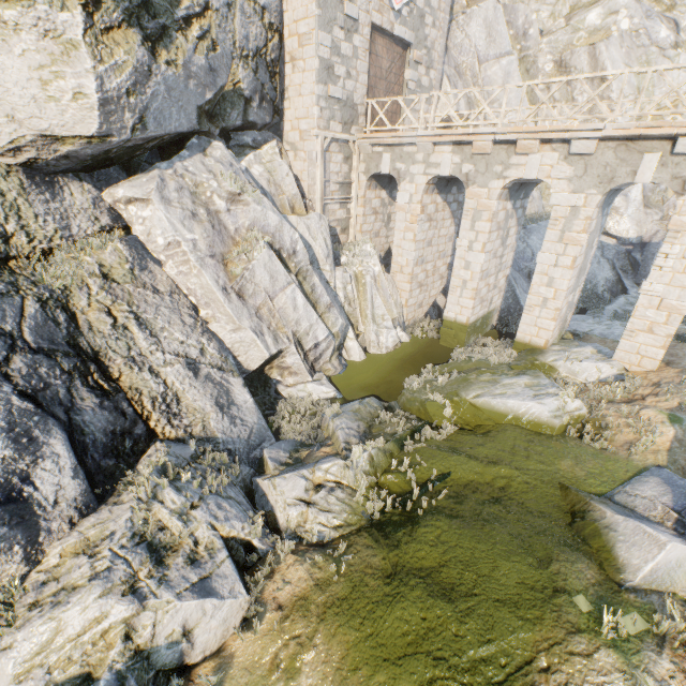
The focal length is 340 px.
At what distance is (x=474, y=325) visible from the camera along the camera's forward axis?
15.0 metres

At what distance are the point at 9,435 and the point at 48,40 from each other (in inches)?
315

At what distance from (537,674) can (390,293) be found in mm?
13122

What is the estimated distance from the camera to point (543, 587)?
17.4 ft

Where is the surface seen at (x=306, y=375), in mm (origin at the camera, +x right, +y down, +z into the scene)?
(-1289, 1139, 11953)

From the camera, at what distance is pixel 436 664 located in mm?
4742

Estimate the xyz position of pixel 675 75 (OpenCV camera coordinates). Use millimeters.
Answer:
(19922, -16008, 20531)

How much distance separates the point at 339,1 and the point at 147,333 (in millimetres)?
13550

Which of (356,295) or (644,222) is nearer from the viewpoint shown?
(356,295)

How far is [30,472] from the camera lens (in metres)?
5.68

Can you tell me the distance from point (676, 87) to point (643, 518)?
10.2 meters

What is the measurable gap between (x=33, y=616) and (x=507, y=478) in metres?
8.41

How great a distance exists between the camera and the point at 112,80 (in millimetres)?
7793

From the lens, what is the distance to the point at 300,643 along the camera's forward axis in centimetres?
543

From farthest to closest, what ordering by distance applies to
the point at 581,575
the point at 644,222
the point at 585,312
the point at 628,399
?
the point at 644,222 → the point at 585,312 → the point at 628,399 → the point at 581,575

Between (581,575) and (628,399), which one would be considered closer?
(581,575)

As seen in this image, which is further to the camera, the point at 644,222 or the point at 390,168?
the point at 644,222

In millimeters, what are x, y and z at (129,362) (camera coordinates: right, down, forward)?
(-5041, 467, 8086)

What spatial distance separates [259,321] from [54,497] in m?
6.33

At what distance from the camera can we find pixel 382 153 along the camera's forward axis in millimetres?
14586

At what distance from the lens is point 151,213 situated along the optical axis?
924cm

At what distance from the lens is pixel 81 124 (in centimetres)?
761

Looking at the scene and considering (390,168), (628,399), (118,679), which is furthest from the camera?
(390,168)
